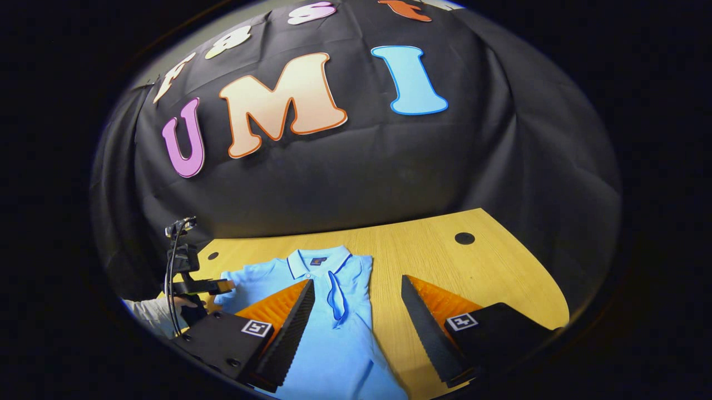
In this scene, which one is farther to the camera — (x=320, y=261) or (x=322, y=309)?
(x=320, y=261)

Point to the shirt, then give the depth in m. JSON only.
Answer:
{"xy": [334, 333], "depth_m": 0.212}

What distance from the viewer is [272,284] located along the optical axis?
1.122 ft

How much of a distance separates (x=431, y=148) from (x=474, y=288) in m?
0.404

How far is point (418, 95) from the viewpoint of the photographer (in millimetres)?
370

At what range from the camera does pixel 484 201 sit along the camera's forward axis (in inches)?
20.37

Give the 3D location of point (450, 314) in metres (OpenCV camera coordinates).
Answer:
(0.056, 0.075, 0.075)

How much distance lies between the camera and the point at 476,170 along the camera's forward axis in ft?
1.543

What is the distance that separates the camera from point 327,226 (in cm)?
54.4

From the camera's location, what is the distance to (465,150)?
43.8 centimetres

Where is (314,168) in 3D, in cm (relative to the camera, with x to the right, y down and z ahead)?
(-11.2, -11.1, 45.5)

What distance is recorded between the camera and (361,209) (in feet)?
1.694

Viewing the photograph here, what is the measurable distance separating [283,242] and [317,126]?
1.341 ft

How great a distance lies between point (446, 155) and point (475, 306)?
47.3 centimetres

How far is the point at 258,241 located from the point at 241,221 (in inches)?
4.08

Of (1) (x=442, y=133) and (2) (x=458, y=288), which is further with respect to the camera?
(1) (x=442, y=133)

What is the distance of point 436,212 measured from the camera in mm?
529

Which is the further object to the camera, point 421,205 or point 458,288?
point 421,205
